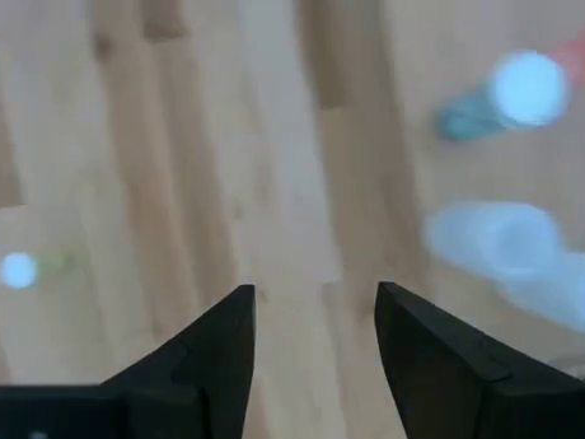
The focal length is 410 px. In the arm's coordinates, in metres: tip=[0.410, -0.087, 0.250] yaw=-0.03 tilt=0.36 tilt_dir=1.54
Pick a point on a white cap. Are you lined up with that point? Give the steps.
White cap: pixel (530, 80)
Going straight down, the gripper lands at: (290, 251)
Gap right in the picture ≈ 0.084 m
Gap up in the picture ≈ 0.075 m
Picture right, in the arm's axes = (cos(yaw), sin(yaw)) = (cos(-0.03), sin(-0.03)) = (1.000, -0.030)
Picture up, in the arm's axes = (-sin(yaw), cos(yaw)) = (0.030, 1.000)
Move = gap right × picture right + gap up × picture up = 0.084 × (1.000, -0.030) + 0.075 × (0.030, 1.000) = (0.086, 0.072) m
Goal = tip + move = (0.410, -0.087) + (0.086, 0.072) = (0.496, -0.015) m
Distance to move = √(0.086² + 0.072²) = 0.112 m
Lined up (within 0.02 m)? 0.112 ≥ 0.02, so no
